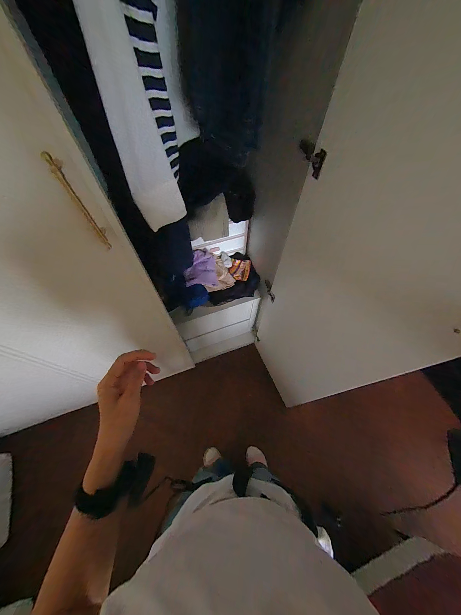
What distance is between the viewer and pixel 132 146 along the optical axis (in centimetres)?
41.0

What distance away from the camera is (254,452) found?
4.326 feet

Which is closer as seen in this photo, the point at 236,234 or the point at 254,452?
the point at 236,234

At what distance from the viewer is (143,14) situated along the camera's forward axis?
0.317 metres

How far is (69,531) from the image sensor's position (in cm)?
29.2

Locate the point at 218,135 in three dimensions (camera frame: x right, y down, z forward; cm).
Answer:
(-4.4, -63.7, 79.5)

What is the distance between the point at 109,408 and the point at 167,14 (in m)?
1.008

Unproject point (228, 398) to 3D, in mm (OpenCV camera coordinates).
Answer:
(-10, 626, 1470)

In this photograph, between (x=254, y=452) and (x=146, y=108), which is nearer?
(x=146, y=108)

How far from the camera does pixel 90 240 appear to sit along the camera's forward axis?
1.682 feet

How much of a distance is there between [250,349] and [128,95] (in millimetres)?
1435

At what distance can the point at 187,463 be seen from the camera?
1.246 meters

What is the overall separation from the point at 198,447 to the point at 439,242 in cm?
145.1

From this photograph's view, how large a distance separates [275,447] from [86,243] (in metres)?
1.449

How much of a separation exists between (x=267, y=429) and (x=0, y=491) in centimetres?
143.8

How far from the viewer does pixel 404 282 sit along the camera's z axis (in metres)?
0.459

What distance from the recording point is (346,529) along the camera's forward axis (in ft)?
3.142

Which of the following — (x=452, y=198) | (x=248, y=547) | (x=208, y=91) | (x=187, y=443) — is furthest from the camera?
(x=187, y=443)

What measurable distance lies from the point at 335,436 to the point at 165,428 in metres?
0.954

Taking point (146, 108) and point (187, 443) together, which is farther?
point (187, 443)

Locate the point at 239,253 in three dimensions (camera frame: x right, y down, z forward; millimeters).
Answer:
(51, -304, 1200)

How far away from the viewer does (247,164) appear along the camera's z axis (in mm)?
838

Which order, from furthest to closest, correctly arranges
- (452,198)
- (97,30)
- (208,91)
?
(208,91) → (452,198) → (97,30)
